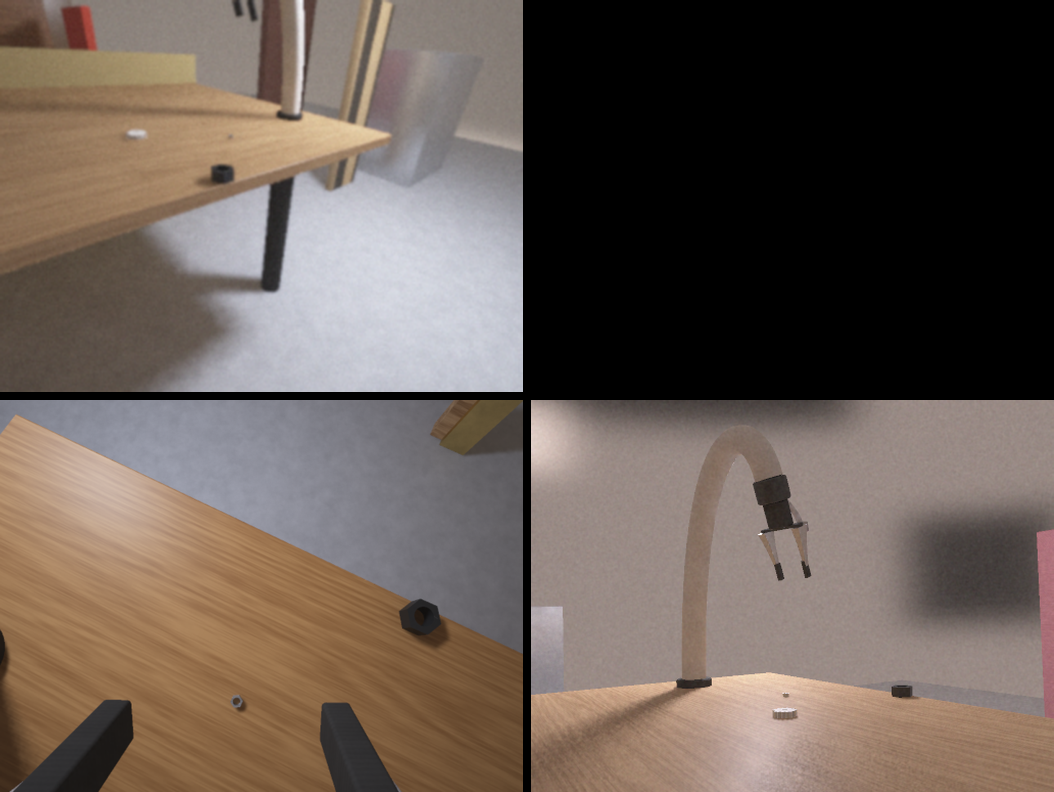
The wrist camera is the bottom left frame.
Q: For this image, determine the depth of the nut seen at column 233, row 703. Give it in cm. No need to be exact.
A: 33 centimetres
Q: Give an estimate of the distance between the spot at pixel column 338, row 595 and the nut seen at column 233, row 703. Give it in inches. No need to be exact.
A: 7 inches
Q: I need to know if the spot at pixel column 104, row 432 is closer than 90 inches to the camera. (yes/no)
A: yes
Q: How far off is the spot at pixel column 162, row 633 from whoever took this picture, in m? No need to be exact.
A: 0.35 metres
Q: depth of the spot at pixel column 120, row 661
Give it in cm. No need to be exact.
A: 34 centimetres
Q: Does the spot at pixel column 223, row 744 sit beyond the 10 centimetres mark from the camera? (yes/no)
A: yes
